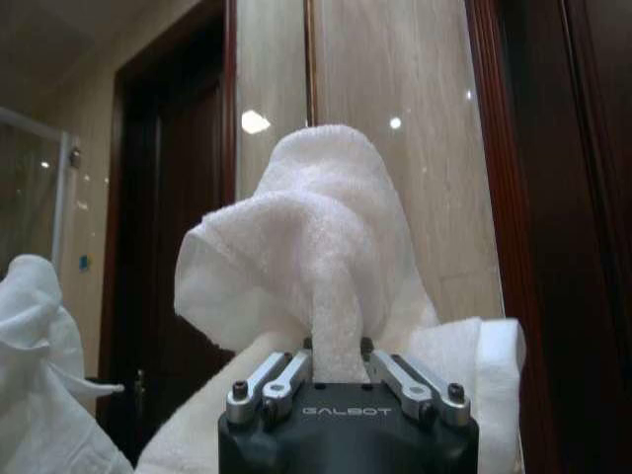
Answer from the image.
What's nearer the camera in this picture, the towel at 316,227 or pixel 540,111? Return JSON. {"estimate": "towel at 316,227"}
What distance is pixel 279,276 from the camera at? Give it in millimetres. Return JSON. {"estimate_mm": 205}
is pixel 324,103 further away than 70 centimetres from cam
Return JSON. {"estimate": true}
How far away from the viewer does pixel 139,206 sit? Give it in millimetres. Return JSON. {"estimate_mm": 1499}
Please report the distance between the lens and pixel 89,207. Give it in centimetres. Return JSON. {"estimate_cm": 160.2}
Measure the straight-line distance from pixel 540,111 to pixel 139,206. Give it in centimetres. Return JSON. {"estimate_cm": 154.8}
